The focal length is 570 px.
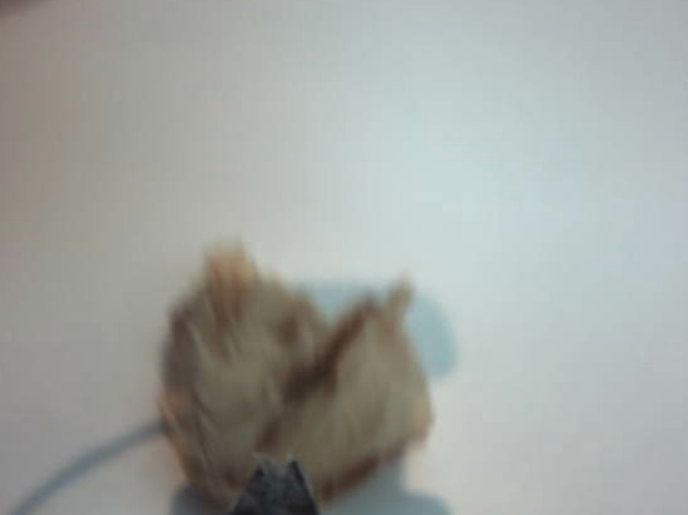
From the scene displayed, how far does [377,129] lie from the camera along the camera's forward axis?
0.625 ft

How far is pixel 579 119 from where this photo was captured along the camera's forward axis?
18.7cm

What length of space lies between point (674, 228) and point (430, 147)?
0.256 ft

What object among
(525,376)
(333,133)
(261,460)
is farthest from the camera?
(333,133)

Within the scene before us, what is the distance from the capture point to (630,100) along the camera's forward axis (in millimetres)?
188

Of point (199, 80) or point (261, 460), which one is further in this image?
point (199, 80)

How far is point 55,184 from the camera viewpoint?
192mm

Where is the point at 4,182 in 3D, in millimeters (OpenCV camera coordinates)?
(-117, -26, 193)

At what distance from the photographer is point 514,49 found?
0.638 feet

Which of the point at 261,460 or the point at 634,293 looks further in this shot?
the point at 634,293

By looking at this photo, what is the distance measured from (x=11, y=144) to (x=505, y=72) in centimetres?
17.2

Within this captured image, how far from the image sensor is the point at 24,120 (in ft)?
0.652

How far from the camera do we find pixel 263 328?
0.511 feet

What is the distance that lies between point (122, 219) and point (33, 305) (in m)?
0.039

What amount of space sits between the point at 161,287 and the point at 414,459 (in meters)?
0.094

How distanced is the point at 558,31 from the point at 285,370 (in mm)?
145

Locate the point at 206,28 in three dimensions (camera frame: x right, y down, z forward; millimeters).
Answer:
(-50, -83, 204)

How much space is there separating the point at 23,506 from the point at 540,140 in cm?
19.4

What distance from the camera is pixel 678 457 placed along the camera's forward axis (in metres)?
0.162

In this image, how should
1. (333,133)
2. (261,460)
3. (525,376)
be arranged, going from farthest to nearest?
1. (333,133)
2. (525,376)
3. (261,460)

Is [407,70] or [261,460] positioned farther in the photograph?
[407,70]

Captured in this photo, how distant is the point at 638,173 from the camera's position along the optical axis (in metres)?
0.182

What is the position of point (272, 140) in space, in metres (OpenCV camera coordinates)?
(-0.024, -0.039, 0.192)
